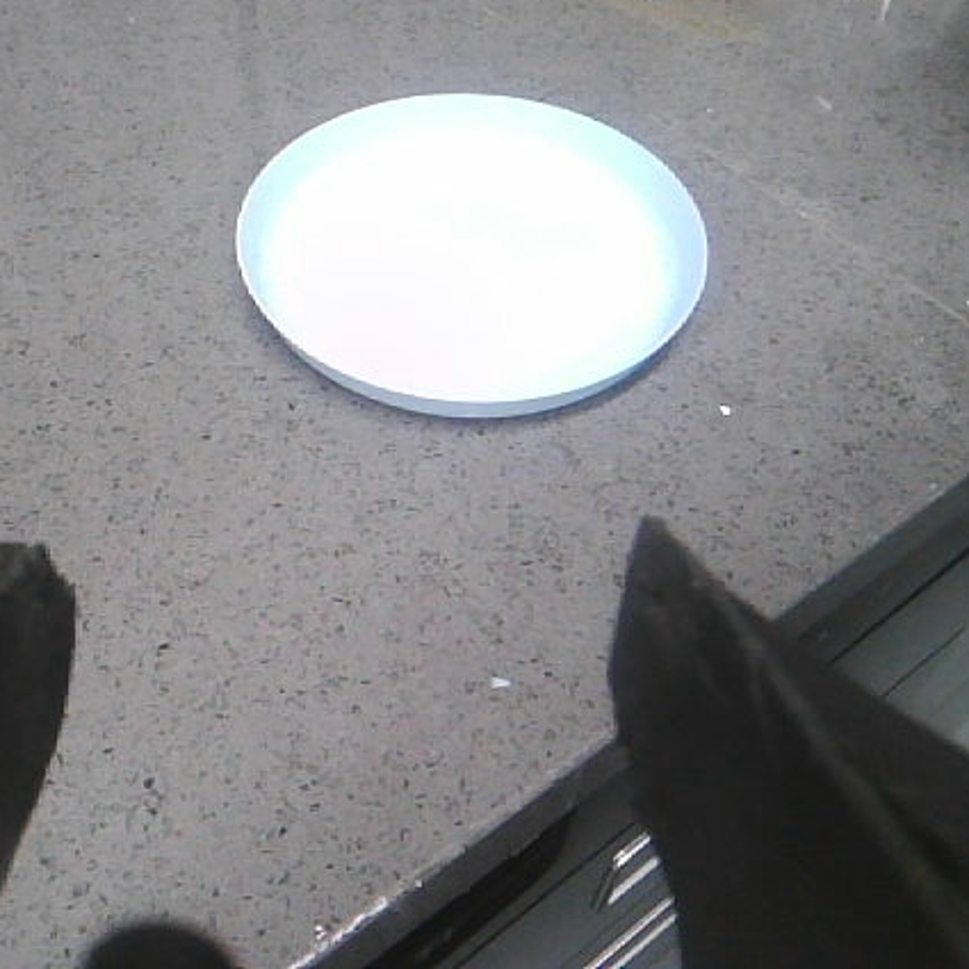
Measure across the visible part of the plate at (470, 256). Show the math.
True span ~ 17.9 cm
Opposite edges: (238, 255), (705, 255)
Span in the image = 705 - 238 = 467 px
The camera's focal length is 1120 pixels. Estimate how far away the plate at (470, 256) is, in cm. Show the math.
Depth = focal length * true span / span in the image = 1120 * 17.9 / 467 = 42.9 cm
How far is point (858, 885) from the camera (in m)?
0.07
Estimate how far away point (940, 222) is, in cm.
45.4
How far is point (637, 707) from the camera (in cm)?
10.8
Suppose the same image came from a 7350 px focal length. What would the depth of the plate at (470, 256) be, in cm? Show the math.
Depth = focal length * true span / span in the image = 7350 * 17.9 / 467 = 281.7 cm
